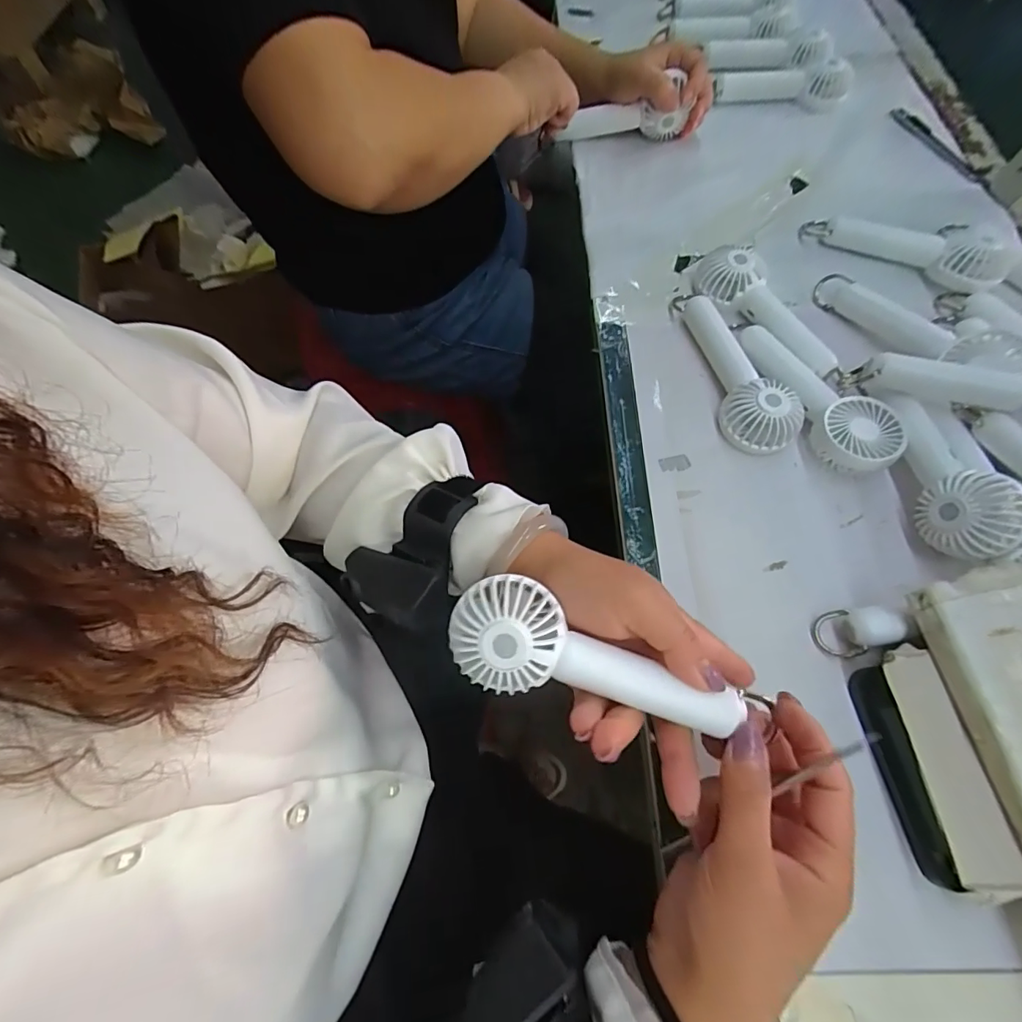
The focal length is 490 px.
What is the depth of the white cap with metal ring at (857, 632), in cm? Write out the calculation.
Edges: (811, 638), (912, 623)
Real size ≈ 6.6 cm
Apparent size = √((912 − 811)² + (638 − 623)²) = 102 px
Depth = focal length × real size ÷ apparent size = 490 × 6.6 ÷ 102 = 31.7 cm
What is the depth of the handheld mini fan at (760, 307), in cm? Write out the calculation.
Edges: (693, 272), (841, 374)
Real size ≈ 15.3 cm
Apparent size = √((841 − 693)² + (374 − 272)²) = 180 px
Depth = focal length × real size ÷ apparent size = 490 × 15.3 ÷ 180 = 41.6 cm
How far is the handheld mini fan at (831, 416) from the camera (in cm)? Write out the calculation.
Edges: (738, 341), (906, 448)
Real size ≈ 15.7 cm
Apparent size = √((906 − 738)² + (448 − 341)²) = 199 px
Depth = focal length × real size ÷ apparent size = 490 × 15.7 ÷ 199 = 38.7 cm
